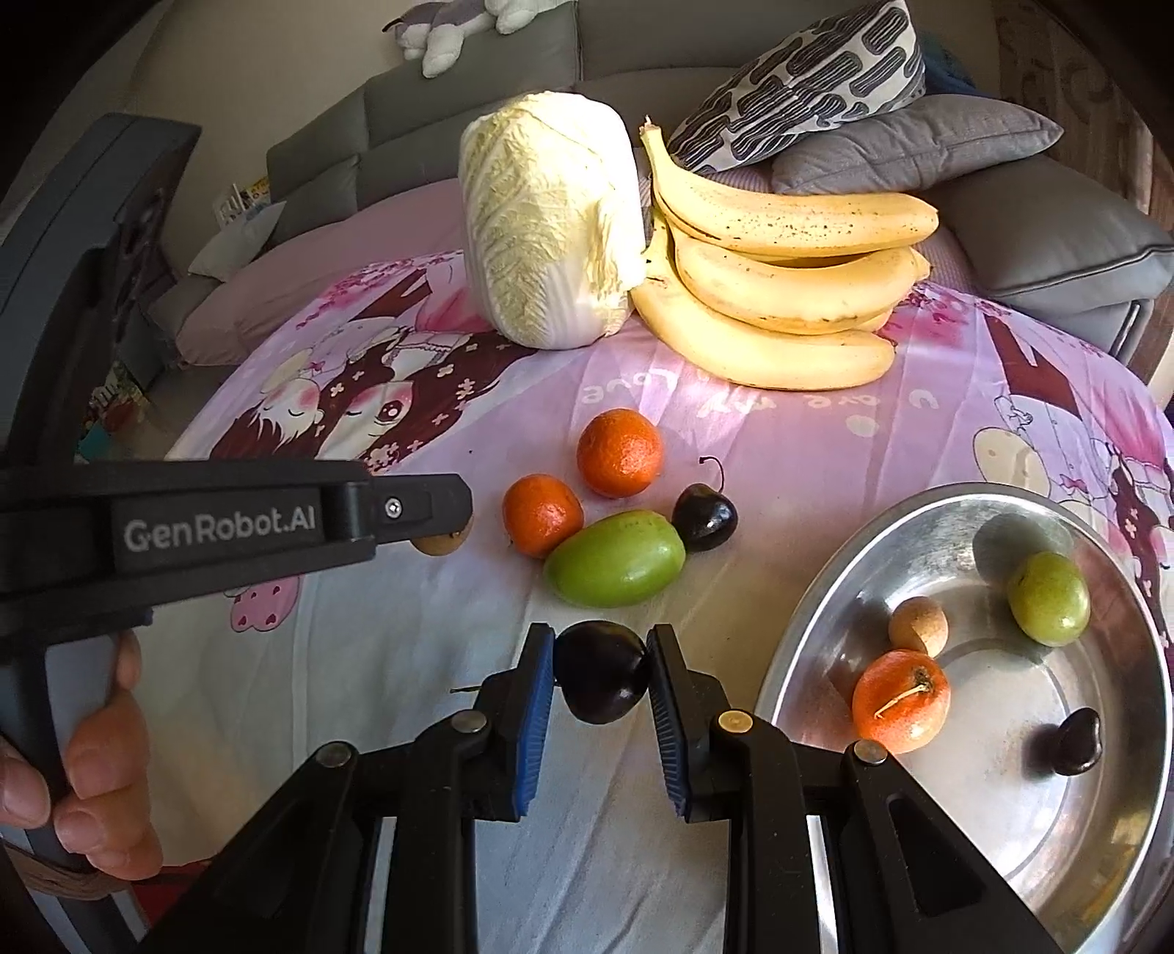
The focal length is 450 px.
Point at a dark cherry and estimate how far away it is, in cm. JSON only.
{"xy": [704, 516], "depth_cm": 18.0}
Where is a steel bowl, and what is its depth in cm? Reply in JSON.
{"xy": [821, 588], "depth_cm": 13.8}
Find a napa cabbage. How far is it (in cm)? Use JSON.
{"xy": [550, 228], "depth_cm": 19.1}
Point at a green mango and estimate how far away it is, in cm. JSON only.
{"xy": [615, 558], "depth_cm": 16.7}
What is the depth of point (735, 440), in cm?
21.8
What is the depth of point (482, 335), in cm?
32.3
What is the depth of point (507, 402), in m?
0.265
